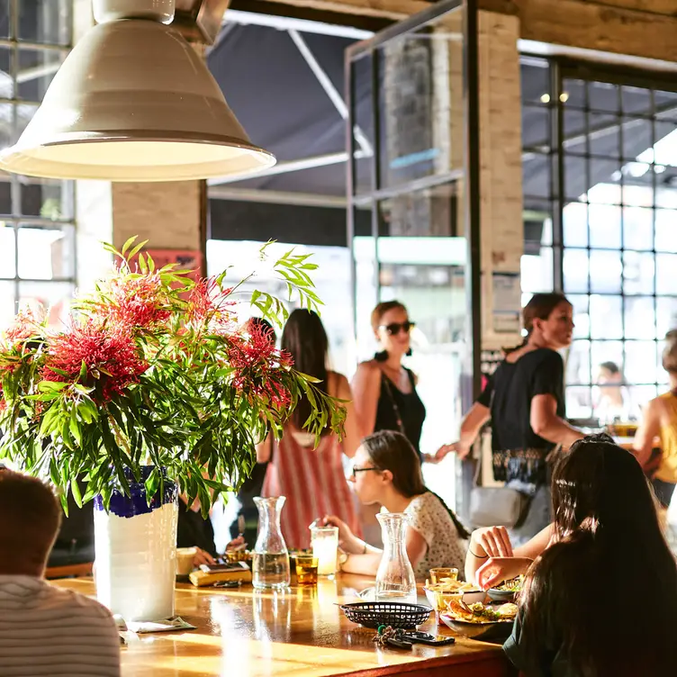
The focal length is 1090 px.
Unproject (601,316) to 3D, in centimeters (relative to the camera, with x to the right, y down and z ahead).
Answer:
(182, -15, 750)

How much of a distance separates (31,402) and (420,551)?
52.5 inches

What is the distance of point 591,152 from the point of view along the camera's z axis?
24.5 ft

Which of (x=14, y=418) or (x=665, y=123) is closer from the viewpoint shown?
(x=14, y=418)

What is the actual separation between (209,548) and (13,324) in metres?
1.62

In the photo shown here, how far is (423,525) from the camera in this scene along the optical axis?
3197 mm

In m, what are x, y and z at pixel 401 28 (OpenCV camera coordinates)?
(0.34, -1.68, 5.89)

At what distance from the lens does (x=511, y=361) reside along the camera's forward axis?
4.99m

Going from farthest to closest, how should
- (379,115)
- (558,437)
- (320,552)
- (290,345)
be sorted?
1. (379,115)
2. (558,437)
3. (290,345)
4. (320,552)

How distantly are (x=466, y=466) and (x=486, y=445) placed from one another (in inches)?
7.9

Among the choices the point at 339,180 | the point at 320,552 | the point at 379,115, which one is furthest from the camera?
the point at 339,180

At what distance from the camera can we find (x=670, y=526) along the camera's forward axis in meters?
3.89

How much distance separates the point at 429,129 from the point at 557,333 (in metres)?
1.86

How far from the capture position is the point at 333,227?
1163 centimetres

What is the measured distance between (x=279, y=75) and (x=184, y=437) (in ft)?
24.3

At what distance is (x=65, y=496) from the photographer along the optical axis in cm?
233

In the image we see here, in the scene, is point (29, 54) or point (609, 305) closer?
point (29, 54)

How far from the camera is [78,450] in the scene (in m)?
2.30

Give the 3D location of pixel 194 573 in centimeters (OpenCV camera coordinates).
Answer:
(-41, 67, 309)

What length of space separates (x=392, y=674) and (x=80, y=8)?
13.9 feet

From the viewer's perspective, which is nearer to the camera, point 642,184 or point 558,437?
point 558,437

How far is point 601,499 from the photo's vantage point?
2.20 metres

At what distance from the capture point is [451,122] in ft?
20.2
